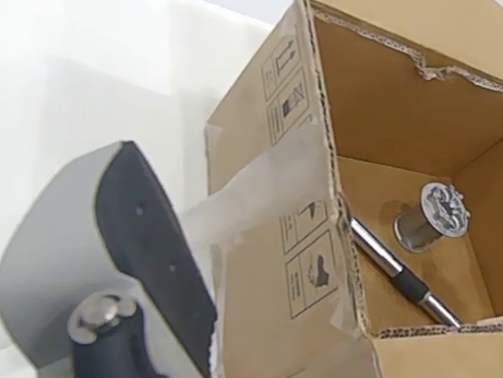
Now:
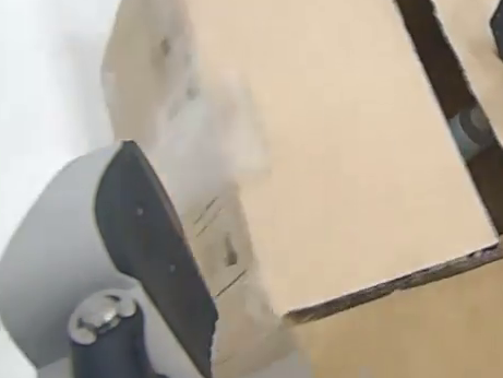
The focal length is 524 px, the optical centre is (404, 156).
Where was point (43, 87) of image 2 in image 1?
[163, 127]
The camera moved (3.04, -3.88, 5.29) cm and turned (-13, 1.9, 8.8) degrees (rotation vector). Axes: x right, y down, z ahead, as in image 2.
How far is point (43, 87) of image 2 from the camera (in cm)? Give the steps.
Match in image 1: (163, 127)
Lens distortion: too large to triangulate
Estimated depth ≈ 35.0 cm
